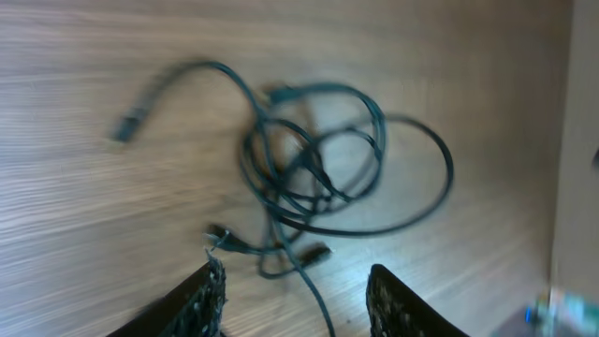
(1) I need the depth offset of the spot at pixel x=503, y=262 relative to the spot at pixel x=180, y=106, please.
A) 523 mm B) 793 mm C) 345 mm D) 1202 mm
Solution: C)
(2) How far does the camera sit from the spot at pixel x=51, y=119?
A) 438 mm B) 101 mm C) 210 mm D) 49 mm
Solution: C)
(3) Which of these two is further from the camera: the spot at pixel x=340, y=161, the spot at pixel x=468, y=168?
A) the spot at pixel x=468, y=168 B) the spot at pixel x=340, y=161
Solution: A)
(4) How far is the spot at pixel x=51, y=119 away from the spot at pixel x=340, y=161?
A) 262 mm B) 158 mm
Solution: A)
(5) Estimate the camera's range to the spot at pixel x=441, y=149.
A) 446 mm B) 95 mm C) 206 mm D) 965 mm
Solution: A)
